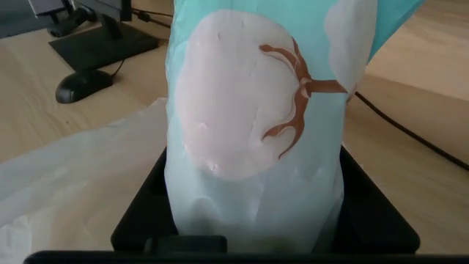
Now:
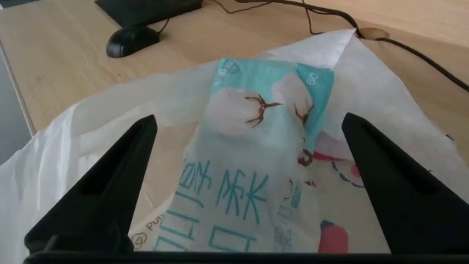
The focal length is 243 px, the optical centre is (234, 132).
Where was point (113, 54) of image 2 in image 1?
[62, 100]
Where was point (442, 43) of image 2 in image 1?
[377, 77]
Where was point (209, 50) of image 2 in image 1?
[162, 91]
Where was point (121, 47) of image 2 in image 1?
[71, 92]
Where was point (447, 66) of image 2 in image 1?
[381, 99]
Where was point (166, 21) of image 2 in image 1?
[121, 62]
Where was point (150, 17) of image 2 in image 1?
[105, 58]
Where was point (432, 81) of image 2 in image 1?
[369, 115]
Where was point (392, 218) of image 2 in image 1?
on the gripper
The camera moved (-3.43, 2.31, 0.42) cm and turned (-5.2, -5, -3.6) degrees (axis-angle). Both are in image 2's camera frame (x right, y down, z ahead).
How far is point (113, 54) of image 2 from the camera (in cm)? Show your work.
In image 1: (62, 100)
Lens distortion: small
Corrected for the turn = (62, 100) rotated by (5.2, 5, 3.6) degrees = (92, 70)
Disparity in x = 92 - 113 = -21 px
Pixels from centre = 92 - 234 = -142 px
Depth = (focal length * move right - pixels from centre * move ahead) / disparity = (243 * (-3.43) - (-142) * 0.42) / (-21) = (-833.49 - (-59.64)) / (-21) = -773.85 / (-21) = 36.9 cm
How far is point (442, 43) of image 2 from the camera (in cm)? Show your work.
In image 1: (377, 77)
Lens distortion: small
Corrected for the turn = (377, 77) rotated by (5.2, 5, 3.6) degrees = (415, 60)
Disparity in x = 415 - 442 = -27 px
Pixels from centre = 415 - 234 = 181 px
Depth = (focal length * move right - pixels from centre * move ahead) / disparity = (243 * (-3.43) - 181 * 0.42) / (-27) = (-833.49 - 76.02) / (-27) = -909.51 / (-27) = 33.7 cm
